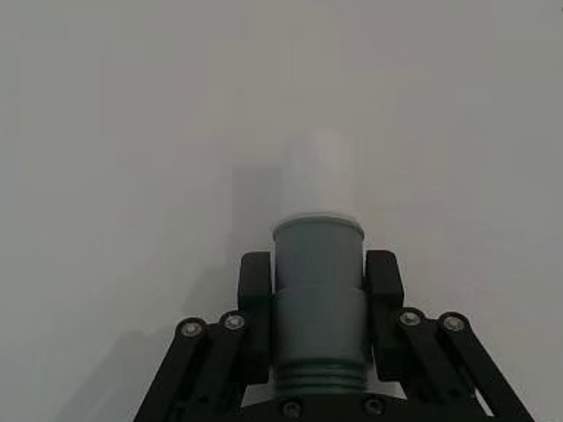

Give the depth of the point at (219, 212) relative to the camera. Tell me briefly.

Looks like 19.8 cm.

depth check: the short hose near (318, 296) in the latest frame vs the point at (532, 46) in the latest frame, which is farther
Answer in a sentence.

My answer is the point at (532, 46) in the latest frame.

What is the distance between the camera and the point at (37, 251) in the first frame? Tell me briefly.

Roughly 18.9 cm.

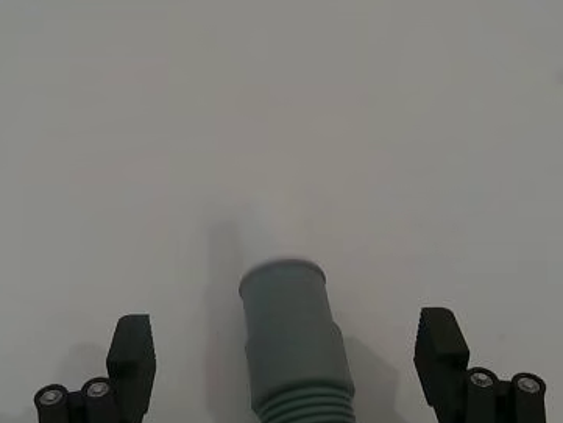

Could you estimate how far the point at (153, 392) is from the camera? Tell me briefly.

Around 18.2 cm.

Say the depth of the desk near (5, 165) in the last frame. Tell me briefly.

Around 24.6 cm.

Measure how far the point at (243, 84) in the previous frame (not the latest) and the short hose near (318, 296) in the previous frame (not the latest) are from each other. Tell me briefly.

11.1 cm

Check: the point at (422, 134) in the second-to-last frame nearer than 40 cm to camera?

Yes.

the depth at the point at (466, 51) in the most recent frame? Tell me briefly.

Roughly 29.1 cm from the viewpoint.

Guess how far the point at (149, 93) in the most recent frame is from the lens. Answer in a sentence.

The depth is 27.6 cm.

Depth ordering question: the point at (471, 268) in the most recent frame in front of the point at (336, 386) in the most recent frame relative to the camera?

No.

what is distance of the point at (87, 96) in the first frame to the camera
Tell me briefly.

Maybe 22.5 cm.

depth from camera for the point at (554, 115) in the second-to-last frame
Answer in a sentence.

It's about 22.2 cm away.

